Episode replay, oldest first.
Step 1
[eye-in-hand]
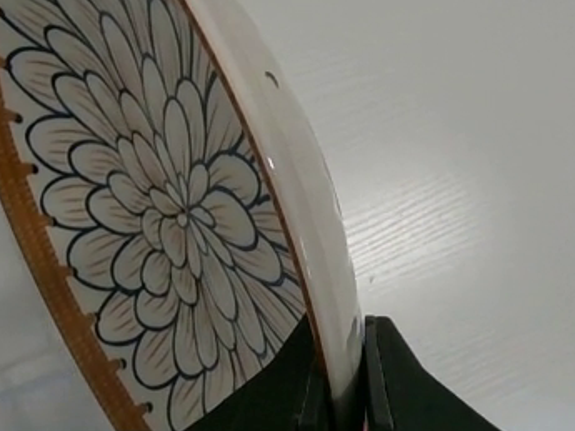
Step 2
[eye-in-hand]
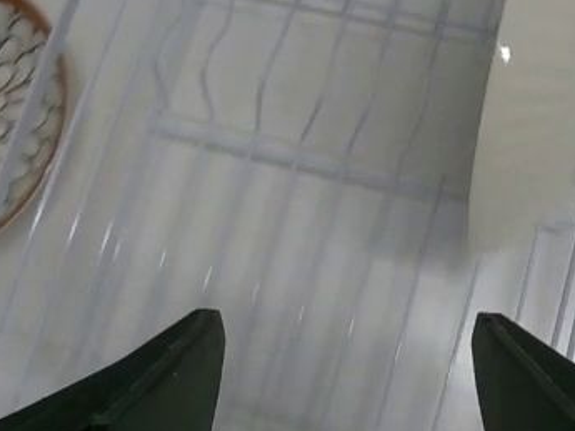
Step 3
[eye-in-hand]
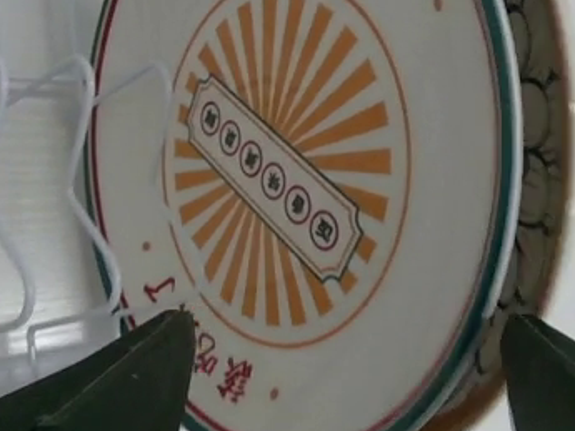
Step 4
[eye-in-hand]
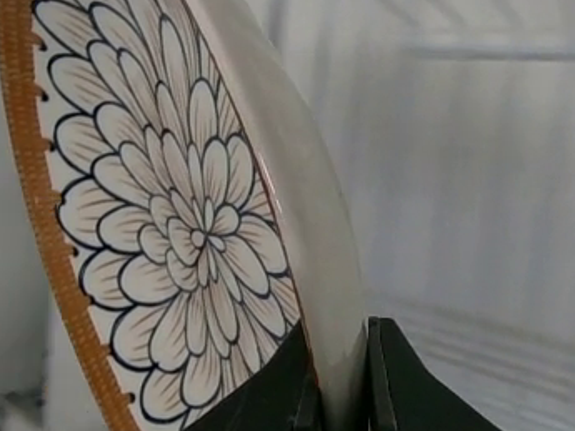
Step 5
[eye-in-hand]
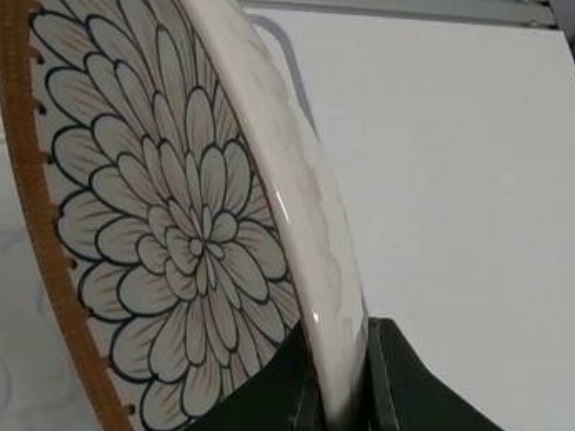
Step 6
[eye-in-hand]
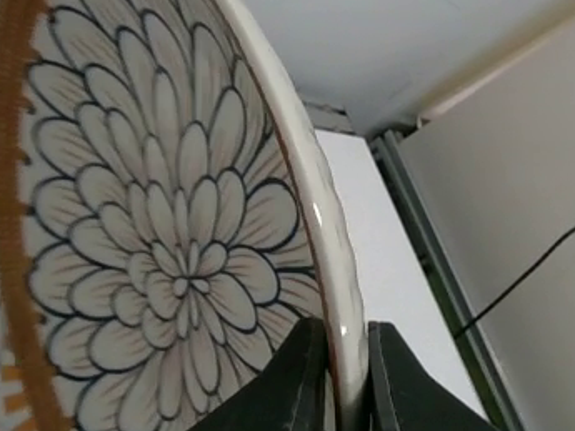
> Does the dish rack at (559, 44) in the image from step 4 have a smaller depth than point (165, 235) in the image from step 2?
yes
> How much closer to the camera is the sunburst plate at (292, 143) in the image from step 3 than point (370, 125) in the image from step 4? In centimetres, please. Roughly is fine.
23
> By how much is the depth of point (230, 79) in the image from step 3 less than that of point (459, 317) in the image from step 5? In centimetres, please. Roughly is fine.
28
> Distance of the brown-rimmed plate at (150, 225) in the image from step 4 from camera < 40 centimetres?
yes
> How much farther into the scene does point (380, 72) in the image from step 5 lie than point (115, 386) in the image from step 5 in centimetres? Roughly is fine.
31
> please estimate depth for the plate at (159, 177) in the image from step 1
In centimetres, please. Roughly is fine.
21
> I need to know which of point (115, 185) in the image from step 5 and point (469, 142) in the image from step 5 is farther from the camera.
point (469, 142) in the image from step 5
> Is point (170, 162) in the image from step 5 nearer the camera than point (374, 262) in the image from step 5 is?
yes
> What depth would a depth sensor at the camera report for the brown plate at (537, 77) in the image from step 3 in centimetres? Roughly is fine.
14
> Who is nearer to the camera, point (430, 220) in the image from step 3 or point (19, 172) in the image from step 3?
point (430, 220) in the image from step 3
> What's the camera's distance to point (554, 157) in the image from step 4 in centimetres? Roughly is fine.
34
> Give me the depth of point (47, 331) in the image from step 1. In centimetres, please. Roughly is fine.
36
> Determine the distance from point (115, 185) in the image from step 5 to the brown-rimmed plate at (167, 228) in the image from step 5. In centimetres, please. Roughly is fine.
3
